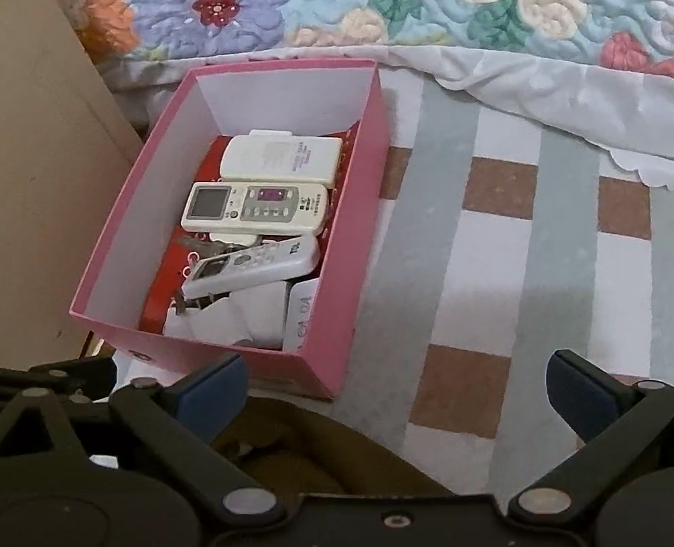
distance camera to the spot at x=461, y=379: 15.2 inches
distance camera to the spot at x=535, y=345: 15.2 inches
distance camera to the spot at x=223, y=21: 18.0 inches
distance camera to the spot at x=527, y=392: 14.6 inches
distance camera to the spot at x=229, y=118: 21.0 inches
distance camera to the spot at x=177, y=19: 17.6 inches
